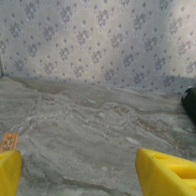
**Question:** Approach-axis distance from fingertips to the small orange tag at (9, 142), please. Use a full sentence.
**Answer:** The forward distance from the fingertips along the gripper's pointing direction to the small orange tag at (9, 142) is 20.5 centimetres.

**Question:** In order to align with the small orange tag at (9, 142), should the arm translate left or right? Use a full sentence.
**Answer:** The side of the gripper that the small orange tag at (9, 142) is on is the left.

